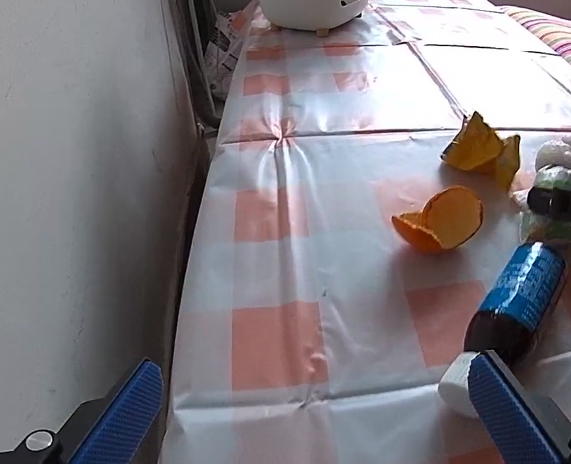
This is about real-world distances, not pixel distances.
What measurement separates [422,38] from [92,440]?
0.653 meters

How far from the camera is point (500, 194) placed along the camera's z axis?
294 millimetres

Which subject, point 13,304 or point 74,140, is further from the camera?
point 74,140

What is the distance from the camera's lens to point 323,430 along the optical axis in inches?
7.33

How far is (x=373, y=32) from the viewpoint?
57.2 cm

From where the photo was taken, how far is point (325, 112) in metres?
0.397

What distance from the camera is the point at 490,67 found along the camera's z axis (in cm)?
47.2

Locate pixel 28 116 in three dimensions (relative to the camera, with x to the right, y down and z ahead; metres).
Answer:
(-0.245, -0.110, 0.303)

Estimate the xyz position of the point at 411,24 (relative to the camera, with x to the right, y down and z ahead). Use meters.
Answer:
(0.216, -0.372, 0.600)

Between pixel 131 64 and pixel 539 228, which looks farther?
pixel 131 64

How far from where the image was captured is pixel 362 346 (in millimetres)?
218

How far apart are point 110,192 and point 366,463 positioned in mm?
445

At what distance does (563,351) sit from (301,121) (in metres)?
0.311

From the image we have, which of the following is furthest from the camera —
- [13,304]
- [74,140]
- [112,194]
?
[112,194]

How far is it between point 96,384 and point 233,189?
260mm

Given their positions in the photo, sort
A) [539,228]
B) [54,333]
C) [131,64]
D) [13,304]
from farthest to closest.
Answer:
[131,64]
[54,333]
[13,304]
[539,228]

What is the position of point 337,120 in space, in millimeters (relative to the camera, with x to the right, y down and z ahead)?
(51, -113, 384)

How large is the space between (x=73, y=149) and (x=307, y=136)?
10.31 inches

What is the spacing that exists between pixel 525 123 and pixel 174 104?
0.700 m

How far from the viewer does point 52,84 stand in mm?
342

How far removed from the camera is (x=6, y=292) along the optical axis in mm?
255

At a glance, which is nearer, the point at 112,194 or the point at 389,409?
the point at 389,409

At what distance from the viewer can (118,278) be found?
47.4cm
